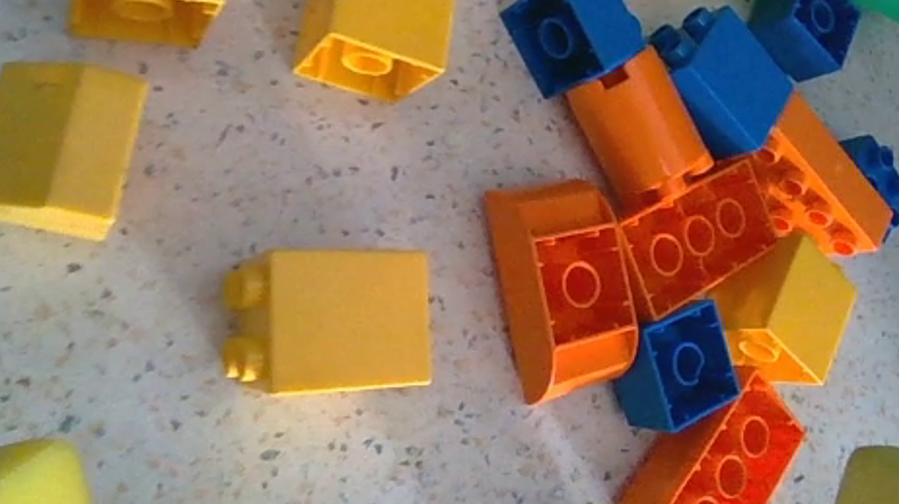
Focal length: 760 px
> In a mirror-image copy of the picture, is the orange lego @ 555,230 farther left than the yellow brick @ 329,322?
yes
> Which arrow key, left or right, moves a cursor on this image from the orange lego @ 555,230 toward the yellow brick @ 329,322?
left
